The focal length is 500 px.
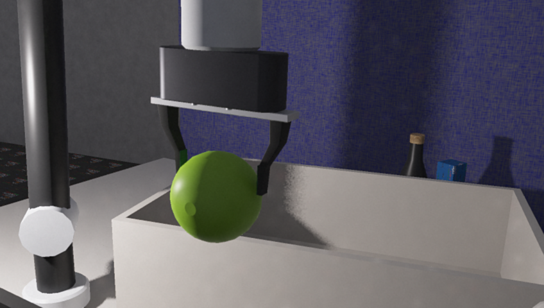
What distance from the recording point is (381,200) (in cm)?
100.2

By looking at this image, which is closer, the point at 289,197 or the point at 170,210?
the point at 170,210

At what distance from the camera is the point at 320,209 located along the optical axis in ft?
3.431

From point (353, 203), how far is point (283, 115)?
2.207 feet

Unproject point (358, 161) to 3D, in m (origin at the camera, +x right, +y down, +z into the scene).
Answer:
(0.249, 0.021, 1.451)

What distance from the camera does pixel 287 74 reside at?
0.390 metres

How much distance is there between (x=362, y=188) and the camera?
1.008 m

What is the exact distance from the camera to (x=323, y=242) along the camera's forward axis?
3.482 ft

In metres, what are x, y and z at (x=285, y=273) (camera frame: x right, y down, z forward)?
(0.017, 0.158, 0.666)

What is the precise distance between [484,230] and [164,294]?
60.5 cm

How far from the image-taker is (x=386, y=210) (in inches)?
39.48

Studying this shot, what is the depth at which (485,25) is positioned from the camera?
1.208m

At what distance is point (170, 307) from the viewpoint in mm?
737

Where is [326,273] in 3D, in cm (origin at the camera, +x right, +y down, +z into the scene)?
(7.0, 15.4, 64.7)

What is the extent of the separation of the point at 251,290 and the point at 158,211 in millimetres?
235

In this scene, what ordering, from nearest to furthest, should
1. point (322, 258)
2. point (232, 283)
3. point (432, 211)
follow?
point (322, 258)
point (232, 283)
point (432, 211)

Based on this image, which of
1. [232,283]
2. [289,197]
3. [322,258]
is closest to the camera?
[322,258]

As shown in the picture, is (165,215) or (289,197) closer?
(165,215)

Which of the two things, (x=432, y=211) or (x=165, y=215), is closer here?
(x=165, y=215)

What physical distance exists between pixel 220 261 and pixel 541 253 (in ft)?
1.417

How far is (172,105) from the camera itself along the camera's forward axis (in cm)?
43.0

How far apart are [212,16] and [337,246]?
767mm

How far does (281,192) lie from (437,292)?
0.497 m
